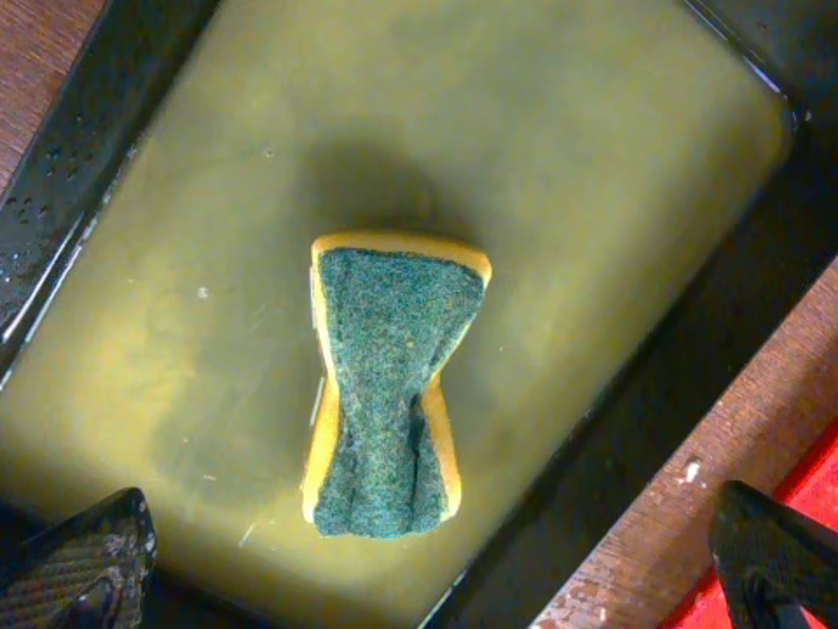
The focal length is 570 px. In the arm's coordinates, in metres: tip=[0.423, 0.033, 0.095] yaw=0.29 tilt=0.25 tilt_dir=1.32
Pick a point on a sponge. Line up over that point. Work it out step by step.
Sponge: at (397, 282)
Going straight down, the gripper lands at: (400, 366)
Error right in the picture ~ -0.002 m
Error up in the picture ~ 0.026 m
Picture right, in the arm's axes = (cos(yaw), sin(yaw)) = (cos(0.29), sin(0.29)) = (0.958, 0.286)
Picture up, in the arm's axes = (-sin(yaw), cos(yaw)) = (-0.286, 0.958)
Move = error right * picture right + error up * picture up = -0.002 * (0.958, 0.286) + 0.026 * (-0.286, 0.958) = (-0.009, 0.024) m
New position = tip + move = (0.423, 0.033) + (-0.009, 0.024) = (0.414, 0.057) m
Length of the move = sqrt((-0.009)**2 + 0.024**2) = 0.026 m
Lined up to begin with (within 0.02 m)? 0.026 >= 0.02, so no
